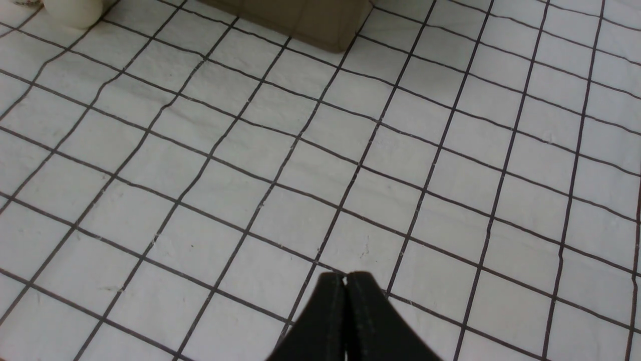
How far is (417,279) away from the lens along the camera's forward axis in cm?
28.3

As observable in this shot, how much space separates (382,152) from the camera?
32.6 centimetres

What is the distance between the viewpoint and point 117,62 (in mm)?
345

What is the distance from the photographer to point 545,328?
0.27 meters

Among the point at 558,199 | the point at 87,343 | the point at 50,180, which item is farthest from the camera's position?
the point at 558,199

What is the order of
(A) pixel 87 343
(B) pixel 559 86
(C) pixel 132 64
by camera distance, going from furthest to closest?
(B) pixel 559 86 > (C) pixel 132 64 > (A) pixel 87 343

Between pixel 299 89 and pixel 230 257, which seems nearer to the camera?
pixel 230 257

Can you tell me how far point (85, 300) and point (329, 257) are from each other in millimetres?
142

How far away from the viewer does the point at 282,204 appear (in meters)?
0.30

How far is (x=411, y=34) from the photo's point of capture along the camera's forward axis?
15.28 inches

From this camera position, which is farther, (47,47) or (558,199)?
(47,47)

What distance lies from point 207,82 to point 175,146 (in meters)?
0.06

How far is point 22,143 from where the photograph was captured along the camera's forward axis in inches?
12.00

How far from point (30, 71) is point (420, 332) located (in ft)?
1.08

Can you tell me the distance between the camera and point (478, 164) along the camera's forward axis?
12.96 inches

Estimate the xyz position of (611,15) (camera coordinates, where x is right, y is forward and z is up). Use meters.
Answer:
(0.262, 0.423, 0.161)

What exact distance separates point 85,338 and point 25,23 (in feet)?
0.85

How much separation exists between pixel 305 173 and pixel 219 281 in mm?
92

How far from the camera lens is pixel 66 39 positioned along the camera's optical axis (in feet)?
1.16

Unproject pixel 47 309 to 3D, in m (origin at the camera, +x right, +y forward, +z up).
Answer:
(-0.158, 0.254, -0.067)

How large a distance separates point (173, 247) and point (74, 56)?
17.9cm

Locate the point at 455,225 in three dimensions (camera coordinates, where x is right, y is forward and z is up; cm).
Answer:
(8.4, 30.4, -2.4)

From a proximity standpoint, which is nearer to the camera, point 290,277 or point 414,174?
point 290,277
